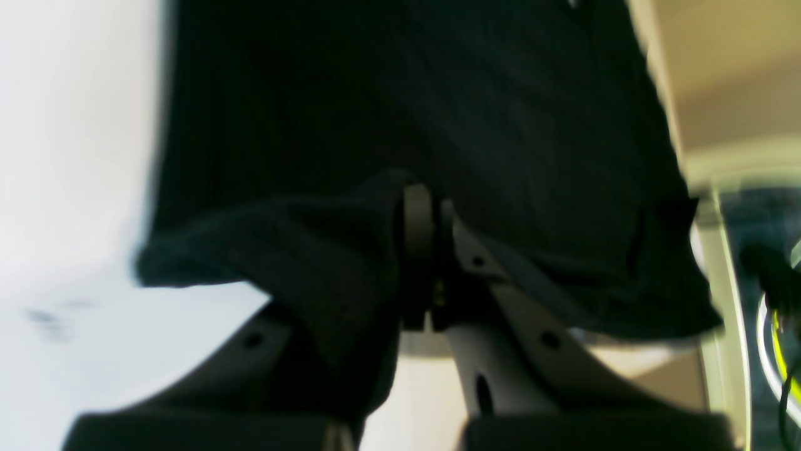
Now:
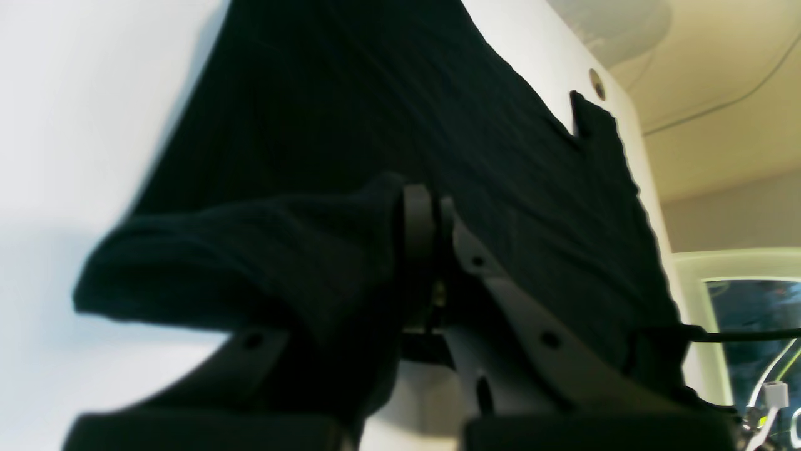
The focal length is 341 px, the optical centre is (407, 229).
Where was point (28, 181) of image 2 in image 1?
out of view
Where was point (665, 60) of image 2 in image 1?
out of view
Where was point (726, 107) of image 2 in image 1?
out of view
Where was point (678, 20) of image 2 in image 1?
out of view
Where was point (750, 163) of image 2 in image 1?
[772, 54]
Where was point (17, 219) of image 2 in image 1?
out of view
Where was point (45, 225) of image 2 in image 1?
out of view
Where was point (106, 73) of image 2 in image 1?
out of view
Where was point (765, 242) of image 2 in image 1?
[782, 144]
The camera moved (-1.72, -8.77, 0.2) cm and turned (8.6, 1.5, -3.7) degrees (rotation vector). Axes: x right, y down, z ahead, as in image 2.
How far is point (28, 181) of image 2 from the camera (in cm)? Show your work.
Match in image 1: out of view, so can't triangulate
Estimated depth ≈ 13.1 cm
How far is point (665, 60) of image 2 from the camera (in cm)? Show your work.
Match in image 1: out of view, so can't triangulate
Estimated depth ≈ 83.6 cm
